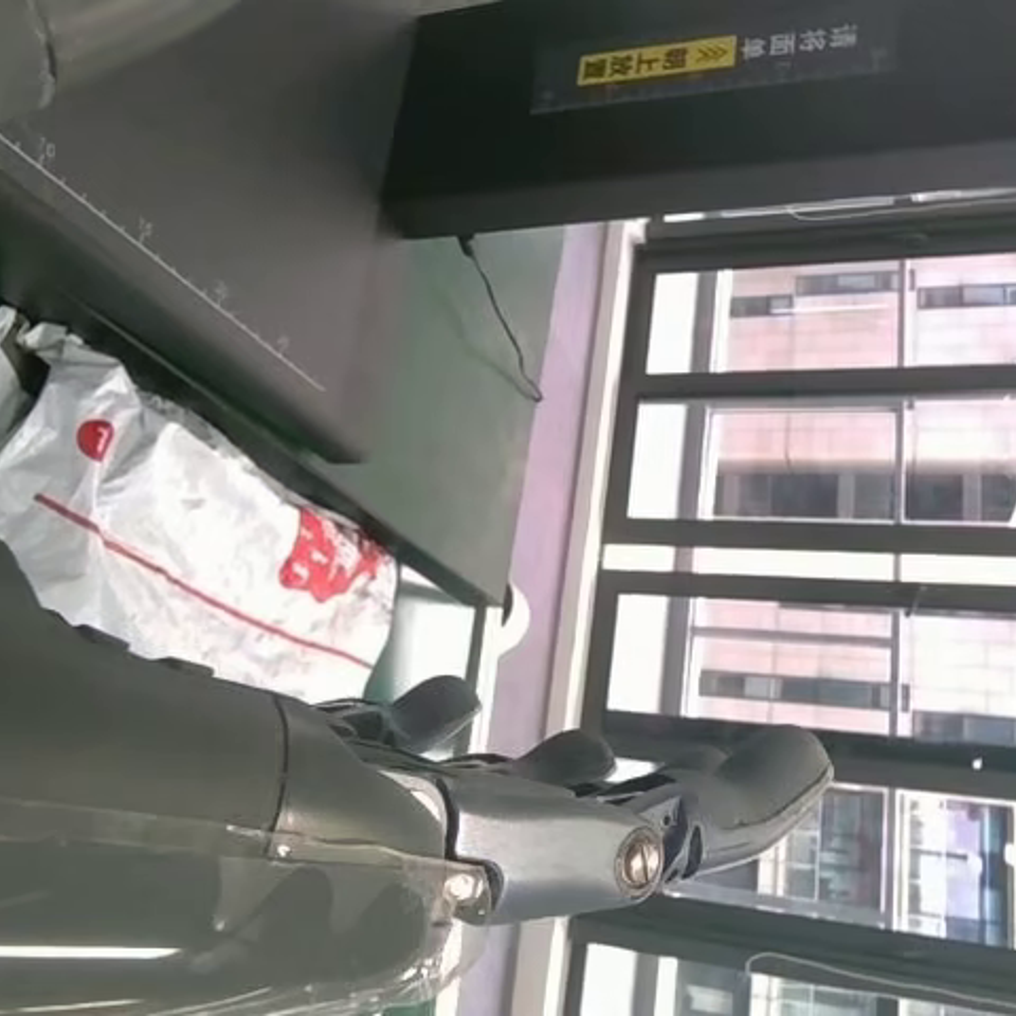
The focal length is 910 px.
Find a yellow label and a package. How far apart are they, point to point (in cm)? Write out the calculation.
Yellow label: at (708, 53), depth ≈ 49.1 cm
Package: at (185, 559), depth ≈ 43.2 cm
Difference in the image plane ≈ 37.4 cm
Depth difference = 49.1 - 43.2 = 5.9 cm
Total distance = √(difference in the image plane² + depth difference²) = √(37.4² + 5.9²) = 37.9 cm
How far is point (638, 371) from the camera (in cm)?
297.5
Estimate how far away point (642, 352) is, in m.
2.985
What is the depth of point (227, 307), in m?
0.413
